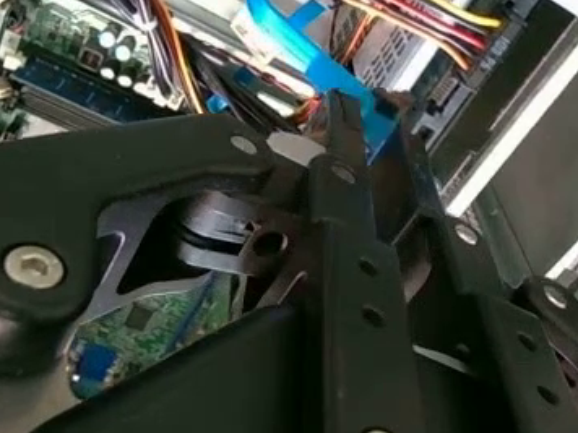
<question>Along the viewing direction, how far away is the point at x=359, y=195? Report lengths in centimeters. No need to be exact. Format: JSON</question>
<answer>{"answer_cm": 12}</answer>
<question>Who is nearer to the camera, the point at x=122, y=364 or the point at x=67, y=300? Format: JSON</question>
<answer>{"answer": "point at x=67, y=300"}</answer>
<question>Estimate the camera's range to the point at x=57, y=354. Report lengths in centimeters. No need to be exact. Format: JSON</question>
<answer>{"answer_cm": 8}</answer>
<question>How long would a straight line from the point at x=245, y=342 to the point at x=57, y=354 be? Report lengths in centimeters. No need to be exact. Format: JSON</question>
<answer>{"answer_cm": 2}</answer>
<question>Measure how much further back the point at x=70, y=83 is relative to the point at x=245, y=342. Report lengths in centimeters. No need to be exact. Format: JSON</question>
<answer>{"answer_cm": 24}</answer>
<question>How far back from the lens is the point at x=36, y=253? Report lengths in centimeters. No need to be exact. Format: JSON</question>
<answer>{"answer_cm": 8}</answer>
